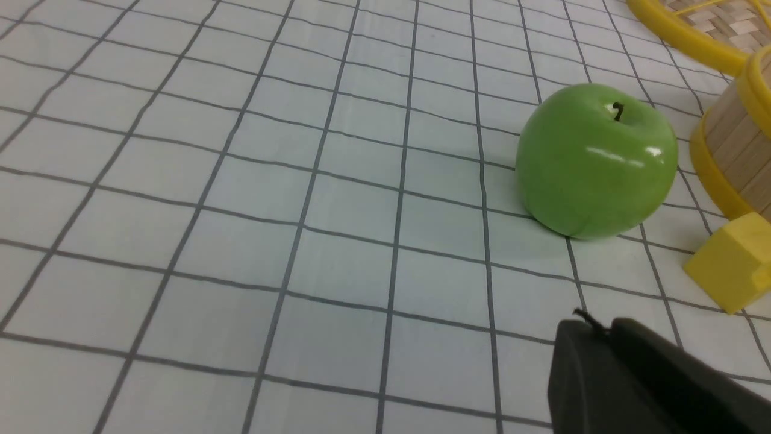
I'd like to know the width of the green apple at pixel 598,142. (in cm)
7.8 centimeters
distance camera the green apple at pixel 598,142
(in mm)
259 millimeters
